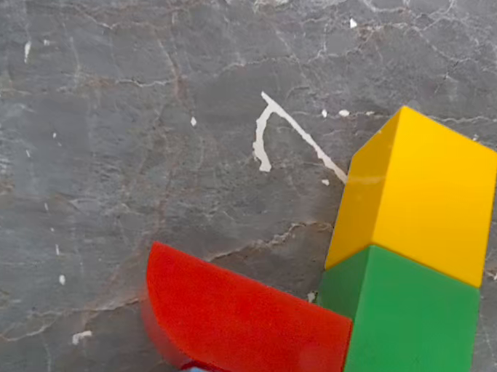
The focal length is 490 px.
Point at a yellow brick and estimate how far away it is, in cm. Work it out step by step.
Pixel: (420, 189)
Endpoints: (406, 256), (427, 118)
Size in the image = √((427 − 406)² + (256 − 118)²) = 140 px
Physical size ≈ 3.7 cm
Depth = focal length × physical size / size in the image = 490 × 3.7 / 140 = 12.9 cm
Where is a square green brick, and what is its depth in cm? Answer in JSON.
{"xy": [410, 308], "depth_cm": 11.7}
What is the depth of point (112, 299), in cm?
12.6
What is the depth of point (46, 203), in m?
0.127
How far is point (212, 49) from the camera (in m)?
0.154
